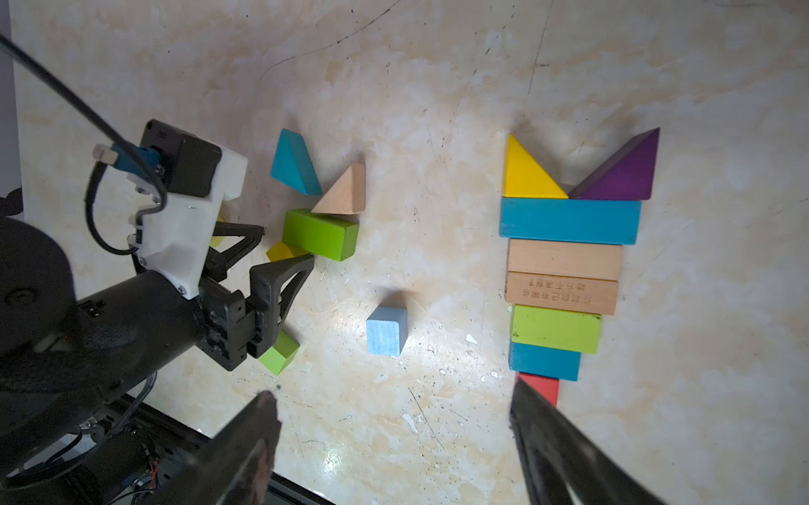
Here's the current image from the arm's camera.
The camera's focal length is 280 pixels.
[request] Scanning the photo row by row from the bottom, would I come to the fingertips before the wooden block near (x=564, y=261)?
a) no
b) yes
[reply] b)
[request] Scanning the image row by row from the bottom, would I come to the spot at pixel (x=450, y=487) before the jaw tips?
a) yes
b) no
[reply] a)
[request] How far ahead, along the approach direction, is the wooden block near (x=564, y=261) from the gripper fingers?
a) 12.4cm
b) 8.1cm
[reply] a)
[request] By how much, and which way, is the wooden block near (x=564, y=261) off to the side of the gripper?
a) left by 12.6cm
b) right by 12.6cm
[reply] b)
